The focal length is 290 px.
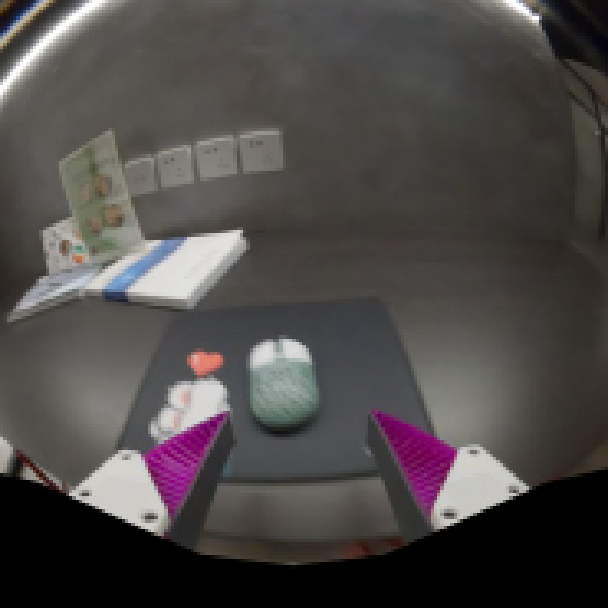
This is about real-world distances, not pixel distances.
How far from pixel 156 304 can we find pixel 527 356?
55.8 cm

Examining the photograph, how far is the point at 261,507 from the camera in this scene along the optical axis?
7.11 inches

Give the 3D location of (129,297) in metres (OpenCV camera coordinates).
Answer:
(-0.305, -0.012, 0.440)

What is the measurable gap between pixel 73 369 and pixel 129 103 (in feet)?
1.990

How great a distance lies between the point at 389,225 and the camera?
642 mm

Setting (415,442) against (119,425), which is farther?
(119,425)

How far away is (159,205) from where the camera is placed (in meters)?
0.613

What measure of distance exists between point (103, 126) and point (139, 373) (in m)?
0.644

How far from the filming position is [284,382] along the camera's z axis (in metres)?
0.252

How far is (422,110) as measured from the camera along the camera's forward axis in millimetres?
486

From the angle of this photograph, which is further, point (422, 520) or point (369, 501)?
point (369, 501)

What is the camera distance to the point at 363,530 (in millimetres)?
159

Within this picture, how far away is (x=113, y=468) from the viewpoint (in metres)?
0.077

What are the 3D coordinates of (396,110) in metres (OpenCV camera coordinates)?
(0.203, -0.418, 0.493)

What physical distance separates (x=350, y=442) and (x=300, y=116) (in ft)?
1.928

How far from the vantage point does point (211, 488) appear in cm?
10.1

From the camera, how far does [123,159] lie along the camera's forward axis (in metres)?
0.539

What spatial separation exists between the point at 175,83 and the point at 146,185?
0.872ft

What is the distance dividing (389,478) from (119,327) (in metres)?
0.441

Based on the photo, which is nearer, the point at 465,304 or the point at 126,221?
the point at 465,304

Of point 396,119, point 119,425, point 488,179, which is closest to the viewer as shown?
point 119,425

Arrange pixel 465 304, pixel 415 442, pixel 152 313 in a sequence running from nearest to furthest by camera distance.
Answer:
pixel 415 442 < pixel 465 304 < pixel 152 313

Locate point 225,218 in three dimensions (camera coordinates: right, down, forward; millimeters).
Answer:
(-183, -201, 637)
